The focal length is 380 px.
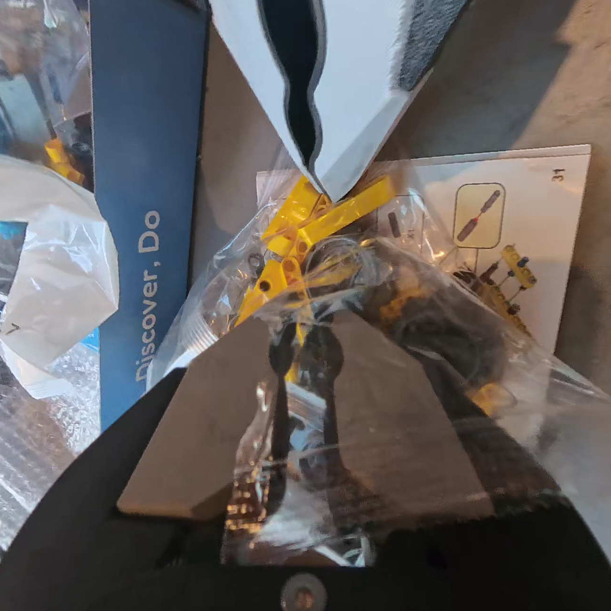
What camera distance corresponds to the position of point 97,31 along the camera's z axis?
0.138m

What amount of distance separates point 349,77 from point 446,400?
0.077 m

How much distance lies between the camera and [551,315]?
0.431ft

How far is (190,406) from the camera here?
0.272 feet

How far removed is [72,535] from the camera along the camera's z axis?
0.058 metres

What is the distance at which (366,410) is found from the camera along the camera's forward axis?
0.269 ft

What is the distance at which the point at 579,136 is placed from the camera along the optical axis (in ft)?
0.392

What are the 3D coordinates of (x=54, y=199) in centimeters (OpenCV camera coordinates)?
(-7.1, -2.9, 11.2)

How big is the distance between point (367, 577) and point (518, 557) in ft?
0.081

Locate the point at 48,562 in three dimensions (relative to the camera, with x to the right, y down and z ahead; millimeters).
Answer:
(-38, 39, 55)

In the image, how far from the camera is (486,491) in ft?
0.212

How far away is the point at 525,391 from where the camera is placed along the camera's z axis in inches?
4.68

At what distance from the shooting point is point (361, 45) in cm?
8.3

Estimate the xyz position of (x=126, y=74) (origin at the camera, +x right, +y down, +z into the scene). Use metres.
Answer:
(-0.067, -0.086, 0.151)

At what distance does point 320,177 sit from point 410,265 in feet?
0.150
